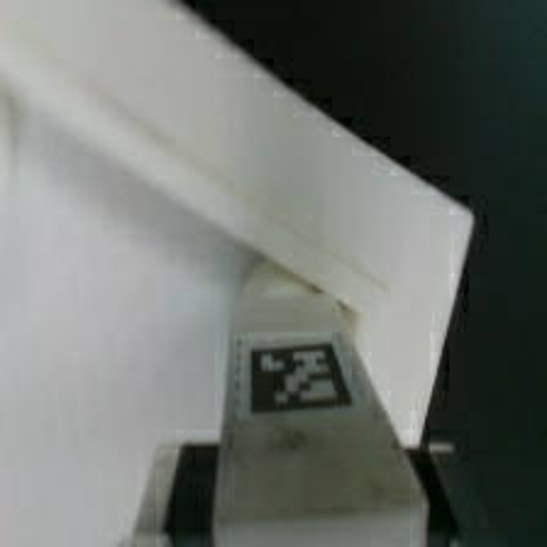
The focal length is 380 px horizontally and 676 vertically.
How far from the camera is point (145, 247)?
139 millimetres

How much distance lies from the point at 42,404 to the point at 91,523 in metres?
0.032

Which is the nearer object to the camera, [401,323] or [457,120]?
[401,323]

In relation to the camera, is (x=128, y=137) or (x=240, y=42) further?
(x=240, y=42)

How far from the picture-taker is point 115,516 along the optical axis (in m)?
0.150

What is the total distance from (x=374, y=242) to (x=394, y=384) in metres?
0.026

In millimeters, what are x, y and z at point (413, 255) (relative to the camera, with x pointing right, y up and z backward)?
(41, 2, -115)

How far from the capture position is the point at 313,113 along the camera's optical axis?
4.38 inches

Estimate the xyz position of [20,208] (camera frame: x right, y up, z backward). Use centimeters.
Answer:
(-9.0, 1.2, -13.6)

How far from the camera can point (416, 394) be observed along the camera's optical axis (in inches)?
4.70

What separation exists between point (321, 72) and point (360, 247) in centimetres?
4.2

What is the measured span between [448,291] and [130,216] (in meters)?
0.107

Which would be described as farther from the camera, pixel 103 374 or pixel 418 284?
pixel 103 374

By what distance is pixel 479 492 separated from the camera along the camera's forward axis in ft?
0.507

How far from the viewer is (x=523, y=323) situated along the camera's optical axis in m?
0.147

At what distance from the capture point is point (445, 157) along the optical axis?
140 mm

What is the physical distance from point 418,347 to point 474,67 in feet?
0.206

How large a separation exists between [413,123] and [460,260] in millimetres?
36

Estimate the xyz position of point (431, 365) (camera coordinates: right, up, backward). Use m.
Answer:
(0.047, -0.017, -0.118)

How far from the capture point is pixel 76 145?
13.4 cm

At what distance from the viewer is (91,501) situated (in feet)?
0.489
